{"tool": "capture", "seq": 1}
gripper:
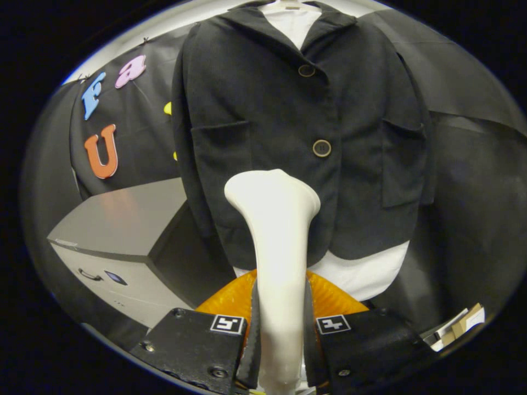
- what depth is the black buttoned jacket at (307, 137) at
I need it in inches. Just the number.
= 7.9
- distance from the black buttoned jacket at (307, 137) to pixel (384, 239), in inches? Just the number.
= 8.7
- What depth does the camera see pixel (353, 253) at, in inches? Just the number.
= 9.4
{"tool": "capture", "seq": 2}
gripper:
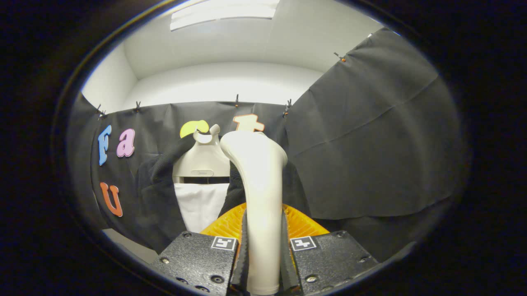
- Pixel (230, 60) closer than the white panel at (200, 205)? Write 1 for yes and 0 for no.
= 0
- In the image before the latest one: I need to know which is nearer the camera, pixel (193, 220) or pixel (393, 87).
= pixel (393, 87)
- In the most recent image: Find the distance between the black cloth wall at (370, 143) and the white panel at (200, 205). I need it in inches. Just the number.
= 20.0
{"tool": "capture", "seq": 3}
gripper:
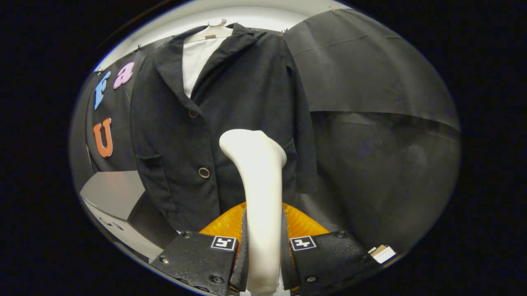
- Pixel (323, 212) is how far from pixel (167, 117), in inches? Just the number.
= 30.3
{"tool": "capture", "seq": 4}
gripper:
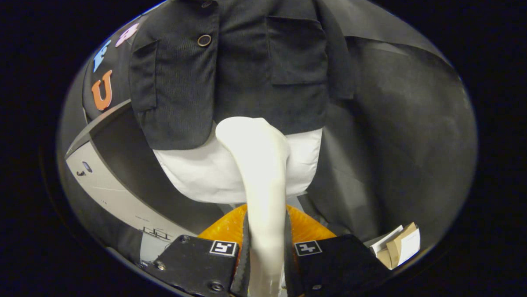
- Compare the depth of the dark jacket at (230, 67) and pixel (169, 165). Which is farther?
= pixel (169, 165)
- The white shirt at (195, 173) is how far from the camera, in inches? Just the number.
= 9.4
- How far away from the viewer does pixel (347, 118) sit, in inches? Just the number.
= 19.1
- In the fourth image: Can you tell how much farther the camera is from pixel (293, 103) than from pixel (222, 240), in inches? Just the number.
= 4.8
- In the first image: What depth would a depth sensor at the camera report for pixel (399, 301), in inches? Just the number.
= 19.8
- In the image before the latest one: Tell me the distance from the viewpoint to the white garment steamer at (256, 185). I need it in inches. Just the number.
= 4.6
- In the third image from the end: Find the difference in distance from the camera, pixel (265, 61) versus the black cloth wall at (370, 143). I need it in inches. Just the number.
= 50.4
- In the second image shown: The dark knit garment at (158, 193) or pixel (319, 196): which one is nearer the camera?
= dark knit garment at (158, 193)
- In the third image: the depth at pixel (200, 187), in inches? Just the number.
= 8.4
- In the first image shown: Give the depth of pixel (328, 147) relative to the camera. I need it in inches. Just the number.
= 8.0
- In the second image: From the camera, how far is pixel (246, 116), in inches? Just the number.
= 32.5
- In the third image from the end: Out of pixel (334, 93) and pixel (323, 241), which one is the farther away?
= pixel (334, 93)
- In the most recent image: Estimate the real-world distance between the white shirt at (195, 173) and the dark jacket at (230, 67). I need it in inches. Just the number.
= 8.3
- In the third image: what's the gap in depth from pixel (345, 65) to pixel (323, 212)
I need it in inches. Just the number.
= 9.9
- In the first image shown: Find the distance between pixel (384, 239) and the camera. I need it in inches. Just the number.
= 9.2
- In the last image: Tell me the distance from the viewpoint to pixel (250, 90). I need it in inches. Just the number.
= 7.0
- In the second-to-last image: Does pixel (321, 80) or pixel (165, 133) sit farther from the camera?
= pixel (321, 80)
